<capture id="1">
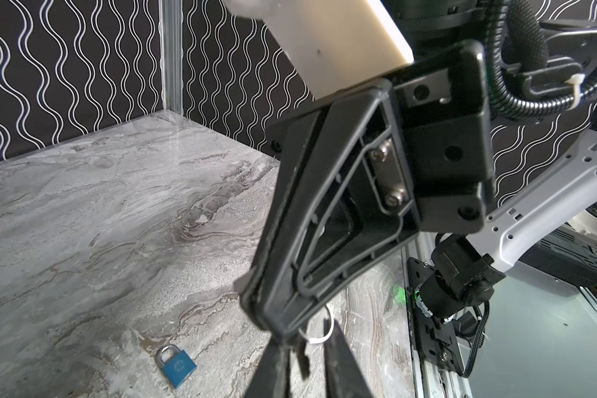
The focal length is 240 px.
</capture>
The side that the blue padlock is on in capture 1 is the left.
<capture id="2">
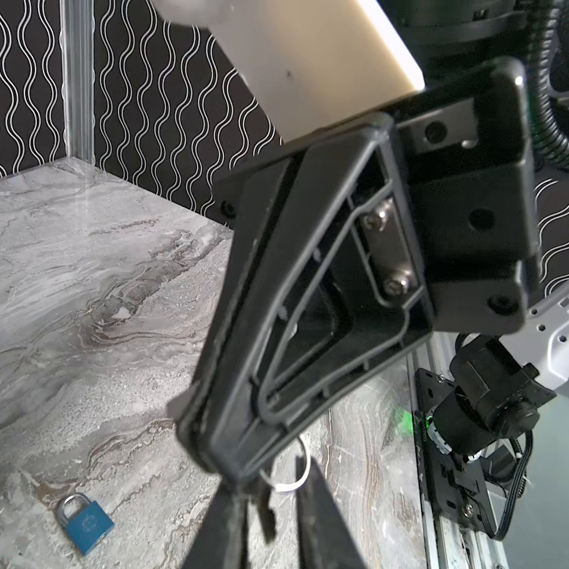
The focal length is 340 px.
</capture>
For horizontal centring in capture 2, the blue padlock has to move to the right.
